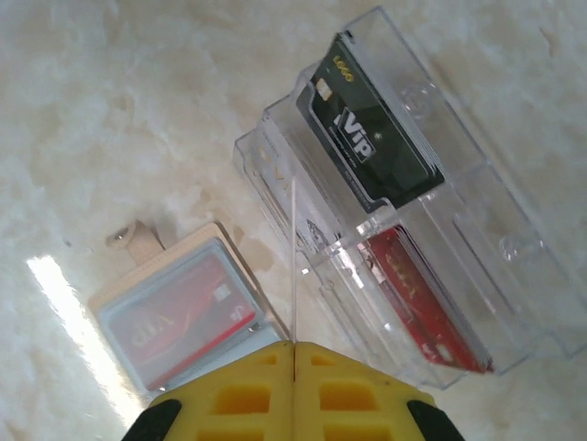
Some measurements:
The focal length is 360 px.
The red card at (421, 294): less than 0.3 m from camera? yes
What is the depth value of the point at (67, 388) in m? about 0.241 m
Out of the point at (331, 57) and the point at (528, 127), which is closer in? the point at (331, 57)
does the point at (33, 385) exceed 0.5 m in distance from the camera no
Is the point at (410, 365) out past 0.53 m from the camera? no
